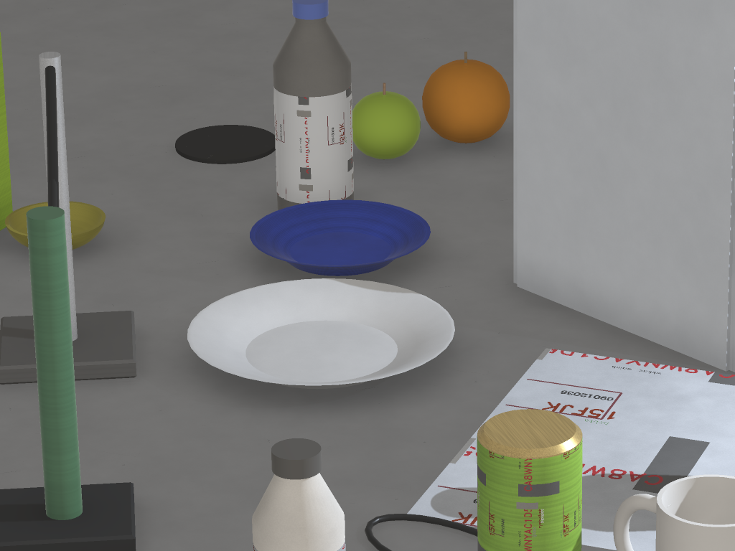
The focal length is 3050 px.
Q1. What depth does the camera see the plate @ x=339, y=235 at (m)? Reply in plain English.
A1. Close to 2.54 metres.

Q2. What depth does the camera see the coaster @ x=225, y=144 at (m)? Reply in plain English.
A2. Close to 2.75 metres.

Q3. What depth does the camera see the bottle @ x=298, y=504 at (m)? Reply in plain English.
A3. Close to 1.82 metres.

